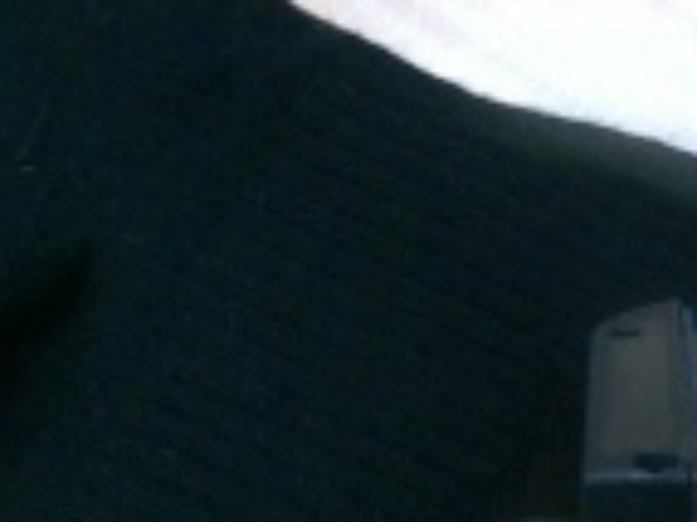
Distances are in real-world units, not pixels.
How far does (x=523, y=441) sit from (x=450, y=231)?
0.090ft

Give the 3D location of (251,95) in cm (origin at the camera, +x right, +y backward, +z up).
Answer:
(-1.1, -14.0, 2.0)

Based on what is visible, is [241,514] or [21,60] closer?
[241,514]

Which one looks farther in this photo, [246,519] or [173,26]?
[173,26]

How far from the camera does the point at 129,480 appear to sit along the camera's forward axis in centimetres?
11.0

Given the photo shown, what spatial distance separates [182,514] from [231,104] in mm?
55

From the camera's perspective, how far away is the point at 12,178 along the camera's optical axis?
0.454 ft

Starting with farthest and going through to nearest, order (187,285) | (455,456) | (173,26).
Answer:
(173,26)
(187,285)
(455,456)

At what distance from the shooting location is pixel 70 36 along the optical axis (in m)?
0.155

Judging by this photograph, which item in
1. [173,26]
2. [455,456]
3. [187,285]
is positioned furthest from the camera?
[173,26]

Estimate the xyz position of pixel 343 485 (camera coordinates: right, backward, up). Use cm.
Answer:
(0.0, -10.4, -2.2)

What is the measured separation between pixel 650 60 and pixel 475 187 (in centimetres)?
3.6

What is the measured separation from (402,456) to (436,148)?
0.131 feet

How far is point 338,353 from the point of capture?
0.369ft

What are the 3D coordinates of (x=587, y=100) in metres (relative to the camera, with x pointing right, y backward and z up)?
(0.031, -0.138, 0.021)

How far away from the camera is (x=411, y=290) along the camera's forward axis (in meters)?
0.116

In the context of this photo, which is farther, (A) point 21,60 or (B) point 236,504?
(A) point 21,60

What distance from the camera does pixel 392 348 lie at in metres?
0.112

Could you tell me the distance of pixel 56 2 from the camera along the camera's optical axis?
0.160 meters

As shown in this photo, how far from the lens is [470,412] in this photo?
0.106 metres

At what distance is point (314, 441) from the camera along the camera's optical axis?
0.106 m

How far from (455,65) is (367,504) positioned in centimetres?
6.8

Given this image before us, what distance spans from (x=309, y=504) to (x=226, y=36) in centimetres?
6.9
